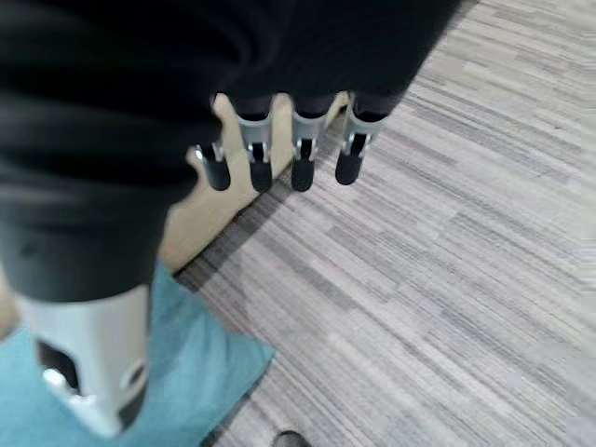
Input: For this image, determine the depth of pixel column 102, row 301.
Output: 63 millimeters
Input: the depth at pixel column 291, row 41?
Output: 64 millimeters
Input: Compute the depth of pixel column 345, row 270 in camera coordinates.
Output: 633 millimeters
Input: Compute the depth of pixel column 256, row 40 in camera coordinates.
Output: 58 millimeters
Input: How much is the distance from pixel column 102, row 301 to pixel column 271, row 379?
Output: 549 millimeters
